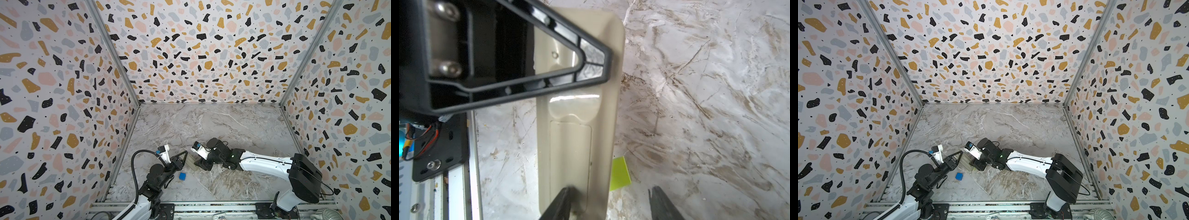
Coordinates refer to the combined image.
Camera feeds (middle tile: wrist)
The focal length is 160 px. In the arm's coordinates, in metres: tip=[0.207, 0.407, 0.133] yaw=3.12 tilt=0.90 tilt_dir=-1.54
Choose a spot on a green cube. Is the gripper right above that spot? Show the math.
Green cube: at (619, 173)
Where the gripper would land: (609, 194)
Gap right in the image ≈ 0.006 m
Gap up in the image ≈ 0.015 m
Image right, in the arm's axes = (cos(yaw), sin(yaw)) = (cos(3.12), sin(3.12)) = (-1.000, 0.022)
Image up, in the arm's axes = (-sin(yaw), cos(yaw)) = (-0.022, -1.000)
Move = gap right × image right + gap up × image up = 0.006 × (-1.000, 0.022) + 0.015 × (-0.022, -1.000) = (-0.006, -0.015) m
Goal = tip + move = (0.207, 0.407) + (-0.006, -0.015) = (0.201, 0.392) m
Length of the move = √((-0.006)² + (-0.015)²) = 0.016 m
Lined up (within 0.02 m)? 0.016 < 0.02, so yes
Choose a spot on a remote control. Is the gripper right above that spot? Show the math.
Remote control: at (576, 137)
Where the gripper would land: (609, 194)
Gap right in the image ≈ -0.018 m
Gap up in the image ≈ 0.029 m
Image right, in the arm's axes = (cos(yaw), sin(yaw)) = (cos(3.12), sin(3.12)) = (-1.000, 0.022)
Image up, in the arm's axes = (-sin(yaw), cos(yaw)) = (-0.022, -1.000)
Move = gap right × image right + gap up × image up = -0.018 × (-1.000, 0.022) + 0.029 × (-0.022, -1.000) = (0.017, -0.029) m
Goal = tip + move = (0.207, 0.407) + (0.017, -0.029) = (0.224, 0.378) m
Length of the move = √(0.017² + (-0.029)²) = 0.034 m
Lined up (within 0.02 m)? 0.034 ≥ 0.02, so no
